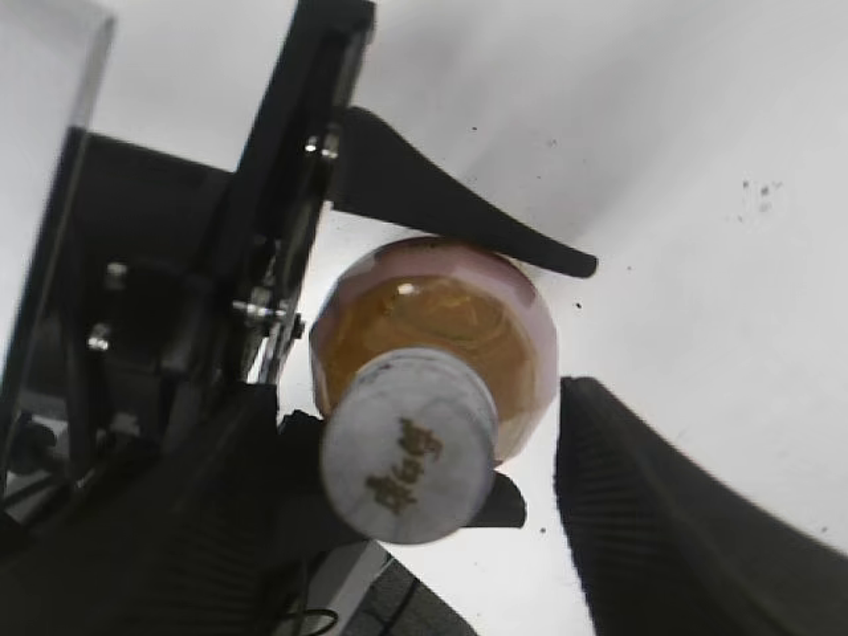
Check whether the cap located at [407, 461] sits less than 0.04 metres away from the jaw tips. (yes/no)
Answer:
Yes
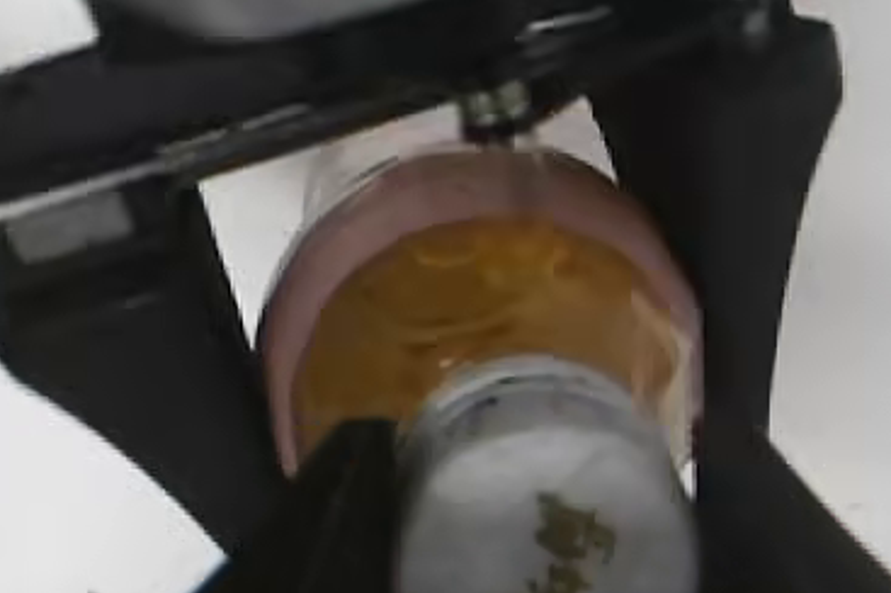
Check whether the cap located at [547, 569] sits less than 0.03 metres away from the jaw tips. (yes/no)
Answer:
Yes
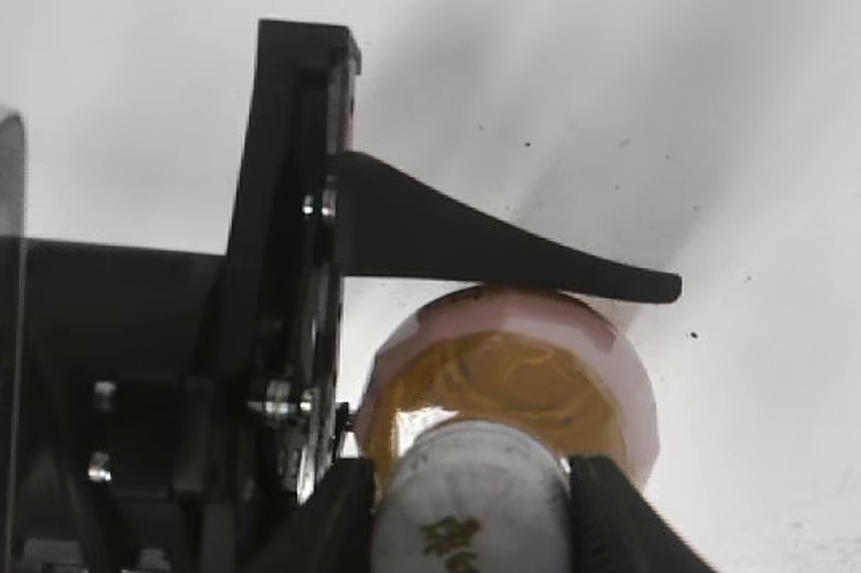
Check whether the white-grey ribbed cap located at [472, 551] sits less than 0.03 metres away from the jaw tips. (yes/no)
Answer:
Yes
